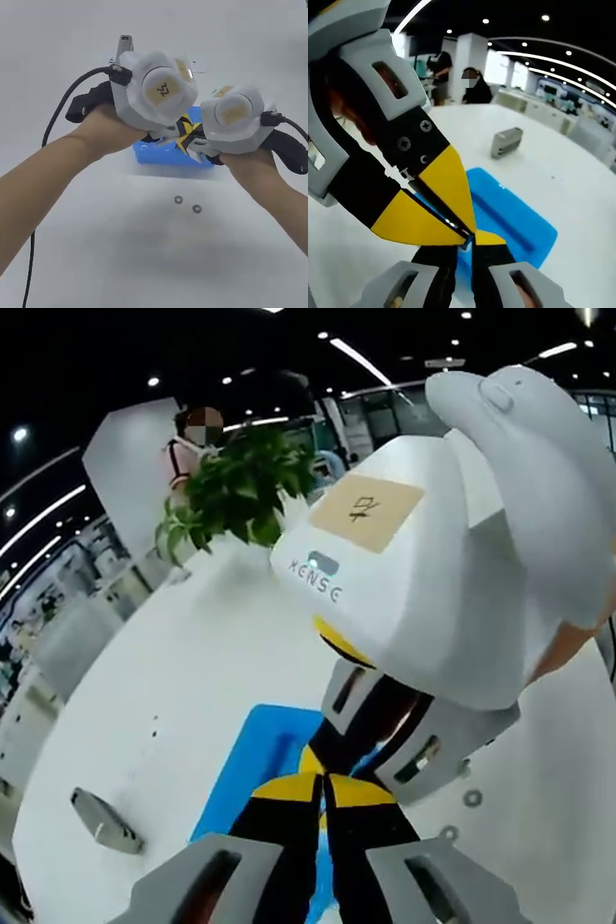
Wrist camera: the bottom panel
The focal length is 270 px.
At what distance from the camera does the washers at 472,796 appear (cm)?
15.3 cm

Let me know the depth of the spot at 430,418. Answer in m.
3.946 m

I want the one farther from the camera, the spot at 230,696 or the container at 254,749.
the spot at 230,696

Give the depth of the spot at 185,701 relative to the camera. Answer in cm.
37.7 cm

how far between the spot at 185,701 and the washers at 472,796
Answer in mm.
397 mm

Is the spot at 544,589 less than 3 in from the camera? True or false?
true

